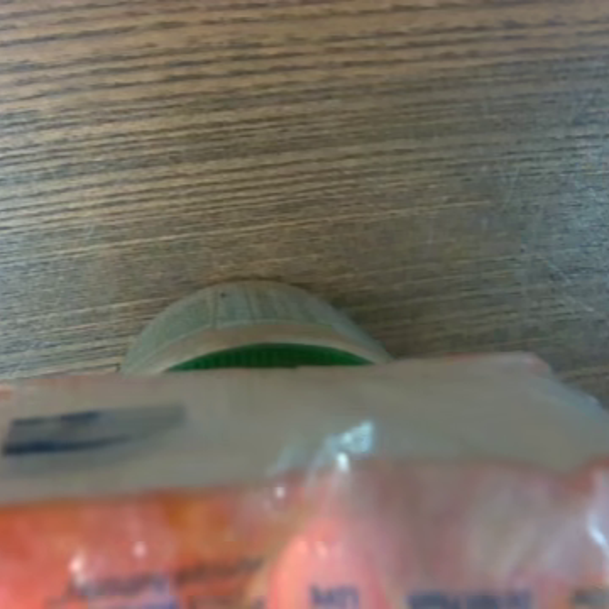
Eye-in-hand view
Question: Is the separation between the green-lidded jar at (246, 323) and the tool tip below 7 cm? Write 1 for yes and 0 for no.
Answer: 1

